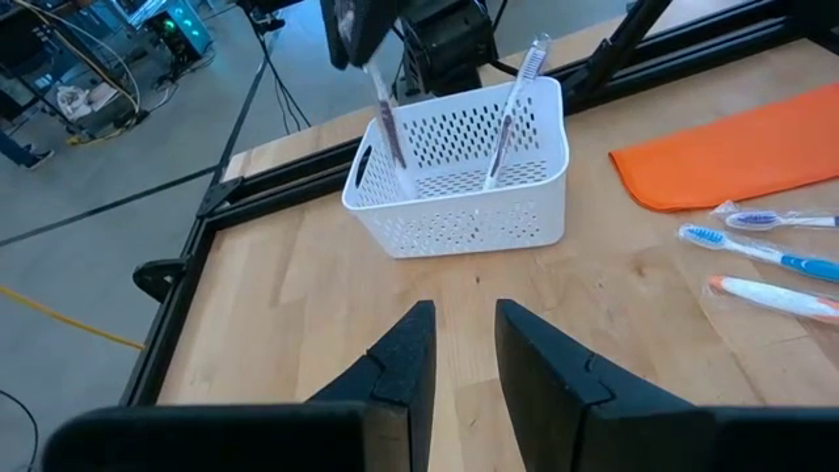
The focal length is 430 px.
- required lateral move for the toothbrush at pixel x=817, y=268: right
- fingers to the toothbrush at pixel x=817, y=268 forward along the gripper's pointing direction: 162 mm
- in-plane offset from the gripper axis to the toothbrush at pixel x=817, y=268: 253 mm to the right; 58 mm down
